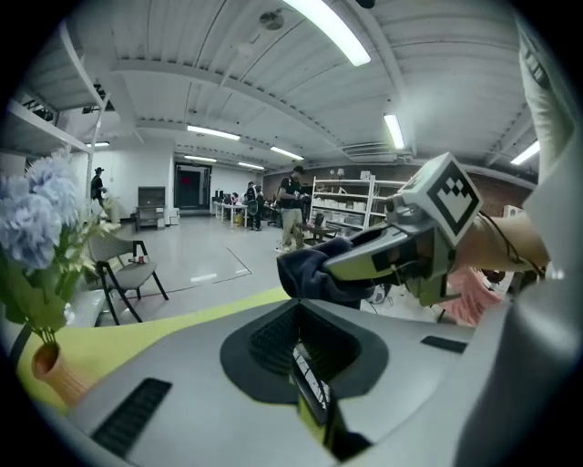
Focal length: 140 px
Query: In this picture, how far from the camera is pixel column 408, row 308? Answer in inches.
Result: About 51.0 in
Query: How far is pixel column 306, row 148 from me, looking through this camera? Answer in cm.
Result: About 412.2 cm
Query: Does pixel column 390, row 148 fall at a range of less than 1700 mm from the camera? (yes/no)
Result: No
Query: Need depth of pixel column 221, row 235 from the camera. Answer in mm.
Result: About 3441 mm
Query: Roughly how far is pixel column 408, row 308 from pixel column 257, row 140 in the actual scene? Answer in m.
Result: About 5.282 m
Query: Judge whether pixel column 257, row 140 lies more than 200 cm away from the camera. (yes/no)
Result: Yes
